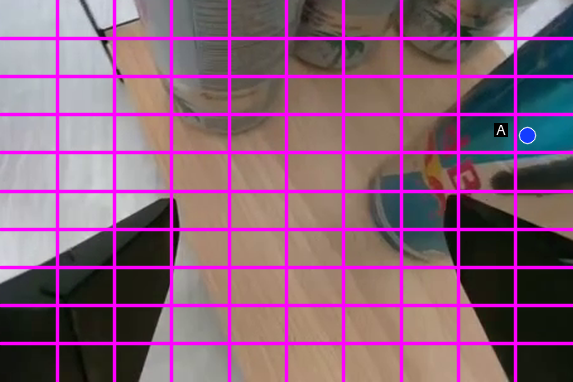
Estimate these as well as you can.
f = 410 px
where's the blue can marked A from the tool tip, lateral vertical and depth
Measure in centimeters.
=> Right 5.3 cm, up 2.4 cm, forward 0.1 cm.
